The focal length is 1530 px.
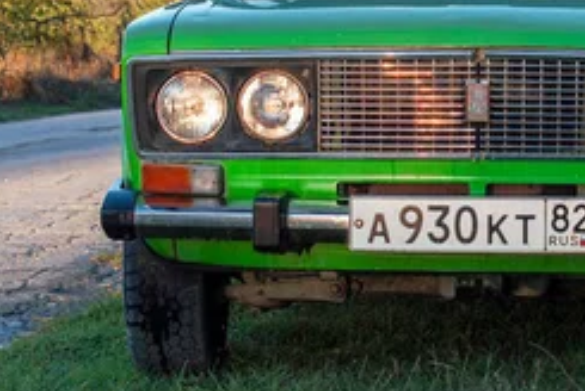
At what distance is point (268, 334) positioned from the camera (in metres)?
5.17

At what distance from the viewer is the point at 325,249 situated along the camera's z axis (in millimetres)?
4053

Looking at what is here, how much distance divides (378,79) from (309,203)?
37 centimetres

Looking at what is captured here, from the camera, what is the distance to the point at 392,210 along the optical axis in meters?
3.85

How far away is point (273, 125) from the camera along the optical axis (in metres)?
4.03

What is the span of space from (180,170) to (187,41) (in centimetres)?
34

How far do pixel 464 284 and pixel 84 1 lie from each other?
35879mm

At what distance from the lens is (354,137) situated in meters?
3.97

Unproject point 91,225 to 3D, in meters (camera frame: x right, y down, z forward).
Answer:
(-1.14, 0.17, 9.00)

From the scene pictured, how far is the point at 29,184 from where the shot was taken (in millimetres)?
11717

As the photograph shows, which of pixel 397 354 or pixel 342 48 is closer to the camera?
pixel 342 48

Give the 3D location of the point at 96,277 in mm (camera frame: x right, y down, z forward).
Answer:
(-874, 366, 7073)

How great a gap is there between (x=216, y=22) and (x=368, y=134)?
0.53 metres

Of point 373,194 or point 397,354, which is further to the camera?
point 397,354

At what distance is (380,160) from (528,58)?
1.52 ft

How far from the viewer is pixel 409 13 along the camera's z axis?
4030 millimetres

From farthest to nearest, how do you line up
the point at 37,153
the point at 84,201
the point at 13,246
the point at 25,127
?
the point at 25,127 → the point at 37,153 → the point at 84,201 → the point at 13,246

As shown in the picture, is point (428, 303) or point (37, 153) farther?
point (37, 153)

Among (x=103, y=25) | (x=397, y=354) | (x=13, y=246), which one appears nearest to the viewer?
(x=397, y=354)

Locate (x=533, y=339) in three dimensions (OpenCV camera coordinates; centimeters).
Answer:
(77, 46, 486)

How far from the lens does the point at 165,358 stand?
4.43 meters

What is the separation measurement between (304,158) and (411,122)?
11.5 inches

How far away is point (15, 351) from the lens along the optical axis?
203 inches
